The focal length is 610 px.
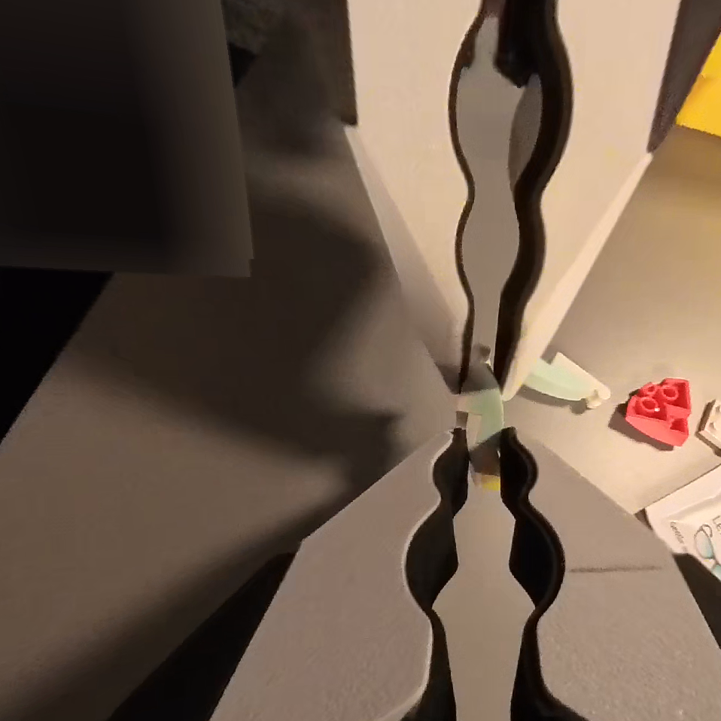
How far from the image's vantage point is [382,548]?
3.67 inches

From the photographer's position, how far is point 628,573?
0.262ft

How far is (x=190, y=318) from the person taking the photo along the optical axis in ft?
0.588

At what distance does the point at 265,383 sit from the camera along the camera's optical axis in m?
0.175

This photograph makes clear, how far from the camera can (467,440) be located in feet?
0.469

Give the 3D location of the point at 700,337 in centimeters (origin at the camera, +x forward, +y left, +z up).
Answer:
(22.1, -13.3, 0.9)

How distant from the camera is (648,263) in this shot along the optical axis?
231mm

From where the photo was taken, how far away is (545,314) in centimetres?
14.4

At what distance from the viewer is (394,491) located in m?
0.108

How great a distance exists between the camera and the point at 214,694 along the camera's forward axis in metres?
0.072
